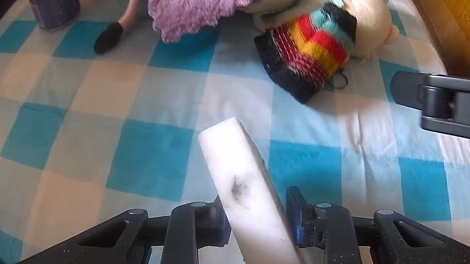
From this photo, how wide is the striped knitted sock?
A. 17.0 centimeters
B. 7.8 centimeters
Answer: B.
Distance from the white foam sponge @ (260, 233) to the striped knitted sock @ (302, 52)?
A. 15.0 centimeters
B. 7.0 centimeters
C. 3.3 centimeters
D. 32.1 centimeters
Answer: A.
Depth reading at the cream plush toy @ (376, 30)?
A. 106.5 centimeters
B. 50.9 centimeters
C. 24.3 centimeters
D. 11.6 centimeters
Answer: C.
